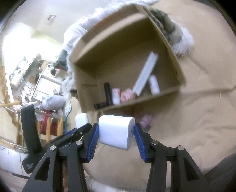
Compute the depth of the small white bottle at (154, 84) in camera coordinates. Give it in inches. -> Relative to the camera, the small white bottle at (154, 84) sits at a depth of 8.8 inches.
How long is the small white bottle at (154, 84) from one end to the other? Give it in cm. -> Lengthwise, the small white bottle at (154, 84) comes in at around 5.3 centimetres.
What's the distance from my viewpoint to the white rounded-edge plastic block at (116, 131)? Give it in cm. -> The white rounded-edge plastic block at (116, 131) sits 10.2 centimetres from the camera.
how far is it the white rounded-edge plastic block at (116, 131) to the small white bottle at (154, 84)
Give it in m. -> The straight-line distance between the white rounded-edge plastic block at (116, 131) and the small white bottle at (154, 84) is 0.176 metres.
